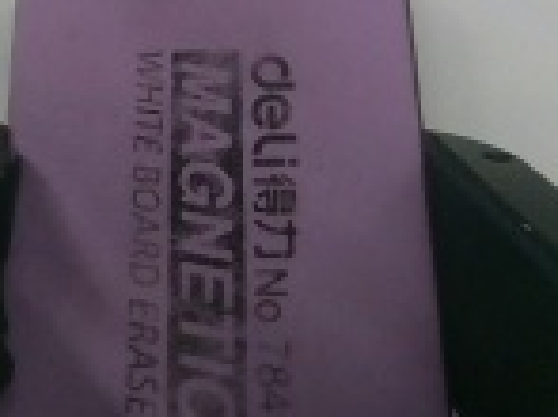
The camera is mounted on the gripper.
The depth of the purple magnetic whiteboard eraser at (x=218, y=58) is 9 cm.
Point (x=472, y=210) lies at roughly 8 cm from the camera.
A string stretched from the purple magnetic whiteboard eraser at (x=218, y=58) to point (x=347, y=206) would measure 2 cm.
For point (x=347, y=206) versus point (x=480, y=51), closer to the camera is point (x=347, y=206).
The camera is separated from point (x=203, y=365) by 8 cm.
